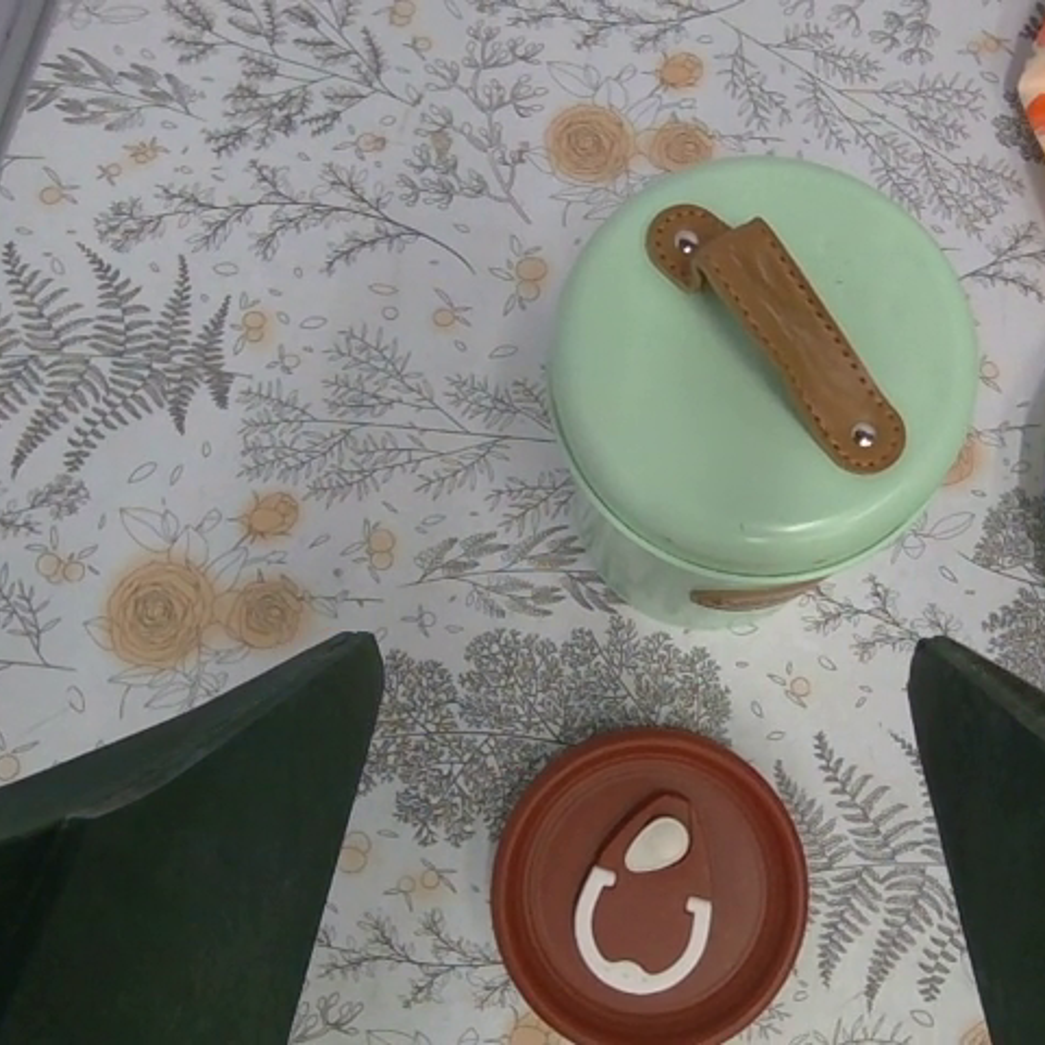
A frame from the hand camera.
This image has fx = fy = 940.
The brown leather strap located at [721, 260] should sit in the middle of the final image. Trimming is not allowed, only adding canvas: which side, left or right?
right
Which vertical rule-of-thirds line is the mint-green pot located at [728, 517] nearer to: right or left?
right
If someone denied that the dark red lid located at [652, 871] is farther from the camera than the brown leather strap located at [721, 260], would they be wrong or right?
wrong
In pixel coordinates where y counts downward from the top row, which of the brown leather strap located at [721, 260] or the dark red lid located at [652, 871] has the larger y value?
the dark red lid
